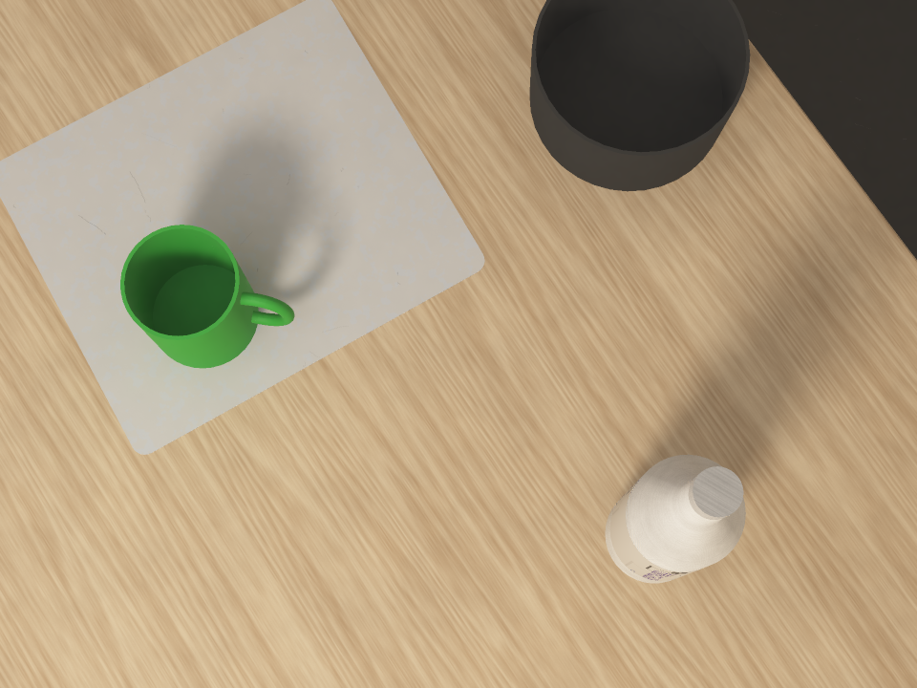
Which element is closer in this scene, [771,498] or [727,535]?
[727,535]

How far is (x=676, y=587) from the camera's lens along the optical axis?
115.3cm

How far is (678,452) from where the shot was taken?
3.856 ft

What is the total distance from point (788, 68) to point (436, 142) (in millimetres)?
1038

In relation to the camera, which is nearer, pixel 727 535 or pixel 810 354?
pixel 727 535

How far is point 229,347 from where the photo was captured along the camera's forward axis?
3.792 feet

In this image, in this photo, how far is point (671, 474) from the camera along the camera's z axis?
3.140ft

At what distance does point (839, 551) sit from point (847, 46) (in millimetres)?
1161

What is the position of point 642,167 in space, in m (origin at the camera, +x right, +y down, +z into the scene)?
(0.145, -0.139, 1.158)

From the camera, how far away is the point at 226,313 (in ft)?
3.573

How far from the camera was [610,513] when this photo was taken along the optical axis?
1.148 m

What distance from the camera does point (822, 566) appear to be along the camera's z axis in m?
1.156

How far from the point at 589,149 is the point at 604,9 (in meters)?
0.169

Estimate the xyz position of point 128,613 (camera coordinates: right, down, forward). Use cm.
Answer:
(-25.8, 21.1, 115.0)

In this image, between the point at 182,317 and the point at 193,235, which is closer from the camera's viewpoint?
the point at 193,235

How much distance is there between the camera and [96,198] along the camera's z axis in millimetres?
1220

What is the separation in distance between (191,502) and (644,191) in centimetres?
44.7
